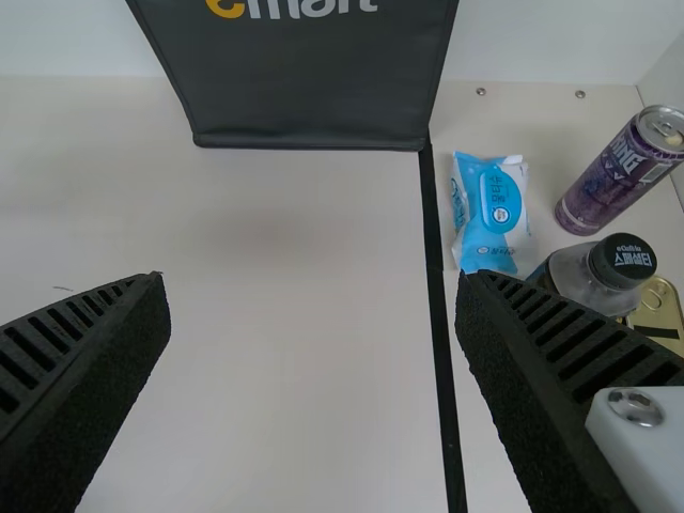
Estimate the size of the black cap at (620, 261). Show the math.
Physical size ≈ 4.1 cm
Edge pixels: (598, 277), (646, 245)
Apparent size = √((646 - 598)² + (277 - 245)²) = 58 px
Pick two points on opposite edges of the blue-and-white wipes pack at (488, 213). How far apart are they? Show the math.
Physical size ≈ 7.6 cm
Edge pixels: (455, 214), (526, 213)
Apparent size = √((526 - 455)² + (214 - 213)²) = 71 px
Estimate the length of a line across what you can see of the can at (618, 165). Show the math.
Physical size ≈ 5.5 cm
Edge pixels: (605, 149), (643, 194)
Apparent size = √((643 - 605)² + (194 - 149)²) = 59 px
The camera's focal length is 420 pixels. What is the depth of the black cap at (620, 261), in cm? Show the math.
Depth = focal length × physical size / apparent size = 420 × 4.1 / 58 = 29.7 cm
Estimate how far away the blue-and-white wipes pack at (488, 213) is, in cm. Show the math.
Depth = focal length × physical size / apparent size = 420 × 7.6 / 71 = 45.0 cm
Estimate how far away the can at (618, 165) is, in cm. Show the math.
Depth = focal length × physical size / apparent size = 420 × 5.5 / 59 = 39.2 cm
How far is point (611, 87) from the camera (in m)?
0.600
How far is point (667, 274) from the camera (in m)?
0.477
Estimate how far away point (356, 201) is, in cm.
51.1
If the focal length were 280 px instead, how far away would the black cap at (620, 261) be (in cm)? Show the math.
Depth = focal length × physical size / apparent size = 280 × 4.1 / 58 = 19.8 cm
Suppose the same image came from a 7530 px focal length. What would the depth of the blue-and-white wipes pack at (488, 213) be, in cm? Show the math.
Depth = focal length × physical size / apparent size = 7530 × 7.6 / 71 = 806.0 cm
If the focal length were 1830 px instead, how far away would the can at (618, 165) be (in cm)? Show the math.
Depth = focal length × physical size / apparent size = 1830 × 5.5 / 59 = 170.6 cm
